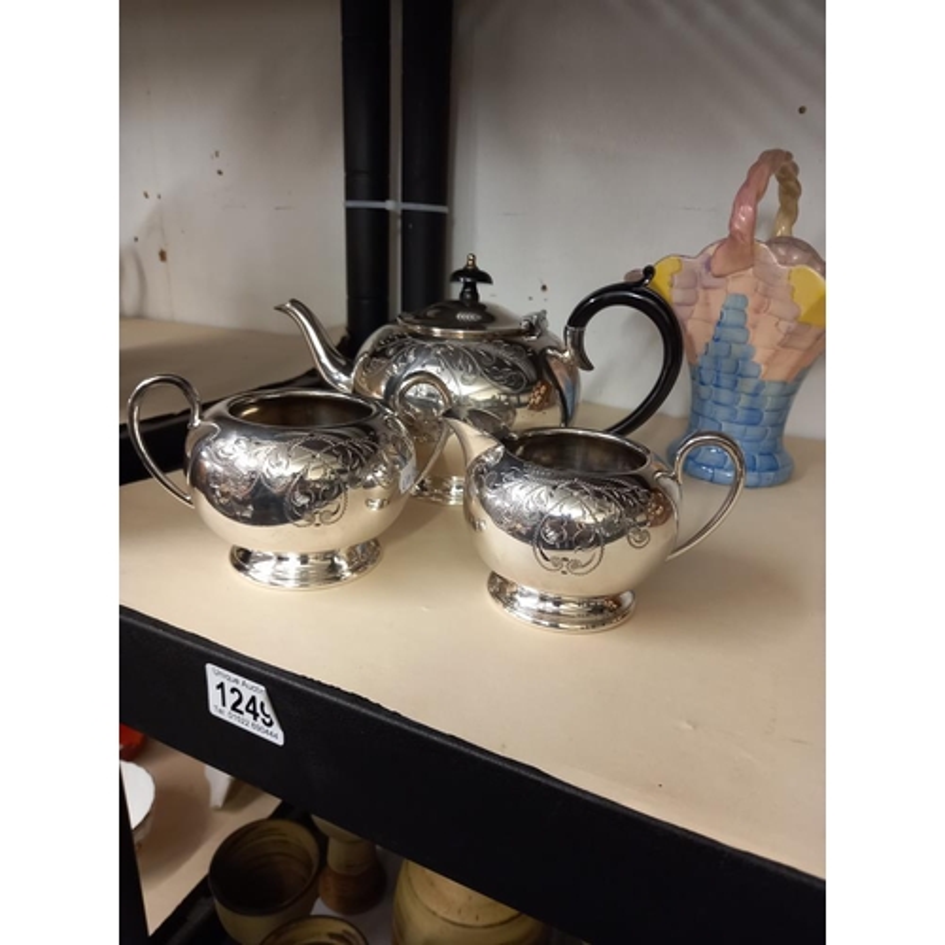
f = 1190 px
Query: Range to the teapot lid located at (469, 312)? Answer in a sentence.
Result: From where the picture was taken, the teapot lid located at (469, 312) is about 76.8 cm away.
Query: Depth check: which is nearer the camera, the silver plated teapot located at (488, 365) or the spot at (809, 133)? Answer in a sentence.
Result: Checking the silver plated teapot located at (488, 365) against the spot at (809, 133), the one with less depth is the silver plated teapot located at (488, 365).
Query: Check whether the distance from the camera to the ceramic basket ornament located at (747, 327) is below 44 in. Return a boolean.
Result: true
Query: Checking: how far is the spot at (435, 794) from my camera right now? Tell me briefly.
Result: The spot at (435, 794) is at a depth of 55.0 cm.
